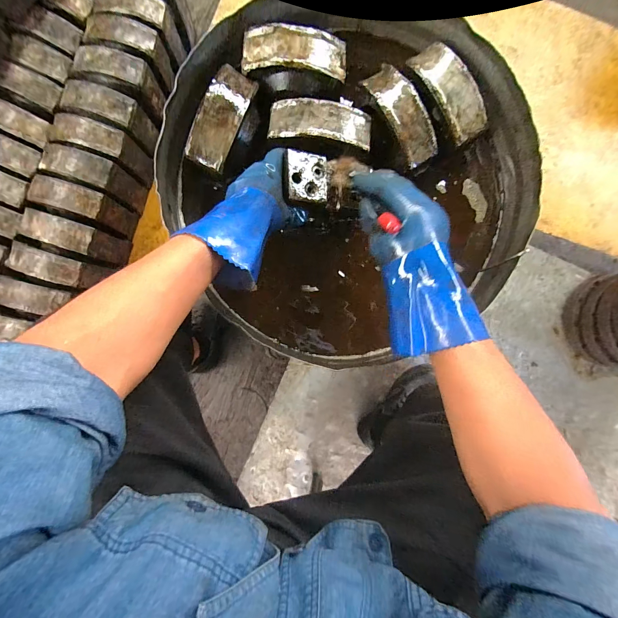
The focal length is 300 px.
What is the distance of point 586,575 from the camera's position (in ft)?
0.647

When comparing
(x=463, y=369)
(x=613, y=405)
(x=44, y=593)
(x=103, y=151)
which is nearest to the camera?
(x=44, y=593)

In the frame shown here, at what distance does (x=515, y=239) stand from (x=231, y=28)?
0.551 meters

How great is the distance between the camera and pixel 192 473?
40.6 centimetres

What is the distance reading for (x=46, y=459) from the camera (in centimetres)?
17.8

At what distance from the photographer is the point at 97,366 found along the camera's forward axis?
24.1cm

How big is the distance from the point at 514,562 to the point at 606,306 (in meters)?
0.840

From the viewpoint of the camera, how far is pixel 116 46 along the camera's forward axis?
2.258 ft

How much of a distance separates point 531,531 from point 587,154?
1186 mm

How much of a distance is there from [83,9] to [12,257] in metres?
0.598

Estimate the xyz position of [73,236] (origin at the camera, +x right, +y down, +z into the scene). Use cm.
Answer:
(-52.6, -16.2, 66.4)

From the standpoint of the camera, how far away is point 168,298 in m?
0.291

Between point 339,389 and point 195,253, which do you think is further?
point 339,389

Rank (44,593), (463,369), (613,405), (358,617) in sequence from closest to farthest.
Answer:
(44,593) → (358,617) → (463,369) → (613,405)

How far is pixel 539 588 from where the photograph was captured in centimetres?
20.8

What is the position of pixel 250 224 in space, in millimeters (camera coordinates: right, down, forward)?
(-69, -101, 356)

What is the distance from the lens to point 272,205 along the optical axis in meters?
0.386

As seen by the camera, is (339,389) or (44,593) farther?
(339,389)

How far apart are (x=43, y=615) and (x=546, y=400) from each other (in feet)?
3.751

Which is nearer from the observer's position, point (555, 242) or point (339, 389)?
point (339, 389)

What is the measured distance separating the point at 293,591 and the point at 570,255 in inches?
44.09

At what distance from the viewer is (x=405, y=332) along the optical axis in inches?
12.73

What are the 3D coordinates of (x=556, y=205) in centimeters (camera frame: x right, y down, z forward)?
(78.2, -32.5, 94.1)
